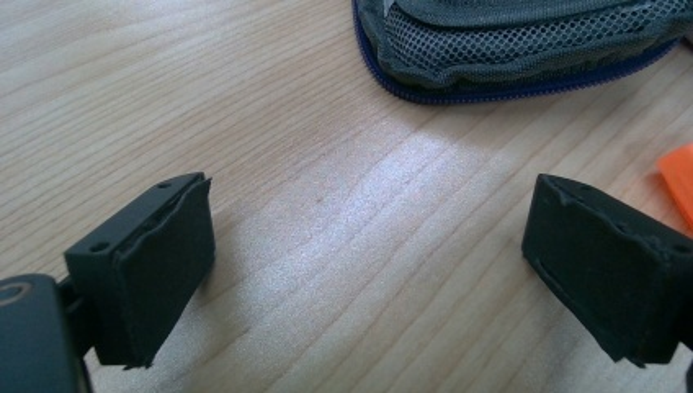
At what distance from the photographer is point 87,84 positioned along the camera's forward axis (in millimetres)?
121

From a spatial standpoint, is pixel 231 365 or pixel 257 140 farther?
pixel 257 140

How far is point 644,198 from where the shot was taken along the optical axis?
0.350 ft

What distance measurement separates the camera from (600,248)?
68 mm

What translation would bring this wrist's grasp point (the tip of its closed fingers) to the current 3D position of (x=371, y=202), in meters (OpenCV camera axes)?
(-0.002, 0.000, -0.006)

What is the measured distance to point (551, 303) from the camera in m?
0.09

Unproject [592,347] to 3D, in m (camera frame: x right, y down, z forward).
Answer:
(0.063, 0.038, 0.089)

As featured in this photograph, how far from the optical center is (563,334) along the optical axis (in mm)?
91

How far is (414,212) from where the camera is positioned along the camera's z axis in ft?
0.34

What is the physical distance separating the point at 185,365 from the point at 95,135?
0.257 ft

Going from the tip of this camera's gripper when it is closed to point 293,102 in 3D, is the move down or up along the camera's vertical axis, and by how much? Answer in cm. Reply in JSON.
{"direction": "up", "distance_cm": 3.4}

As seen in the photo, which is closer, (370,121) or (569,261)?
(569,261)

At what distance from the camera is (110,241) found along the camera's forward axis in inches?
2.38

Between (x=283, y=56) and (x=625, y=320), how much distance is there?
0.398 feet

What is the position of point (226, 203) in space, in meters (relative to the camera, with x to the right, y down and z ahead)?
(-0.035, 0.002, 0.105)

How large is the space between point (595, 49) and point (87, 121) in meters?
0.16

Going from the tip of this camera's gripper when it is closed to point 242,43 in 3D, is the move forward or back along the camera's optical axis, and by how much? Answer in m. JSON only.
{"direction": "forward", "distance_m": 0.018}

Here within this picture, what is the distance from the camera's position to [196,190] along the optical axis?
0.266ft

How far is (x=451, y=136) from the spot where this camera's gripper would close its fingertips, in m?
0.03

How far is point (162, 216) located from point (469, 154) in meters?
0.09

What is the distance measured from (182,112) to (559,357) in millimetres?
131

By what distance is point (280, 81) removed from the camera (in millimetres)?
123

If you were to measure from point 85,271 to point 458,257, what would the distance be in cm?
8.5

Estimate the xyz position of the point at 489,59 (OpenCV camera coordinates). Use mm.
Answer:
(43, -41, 106)
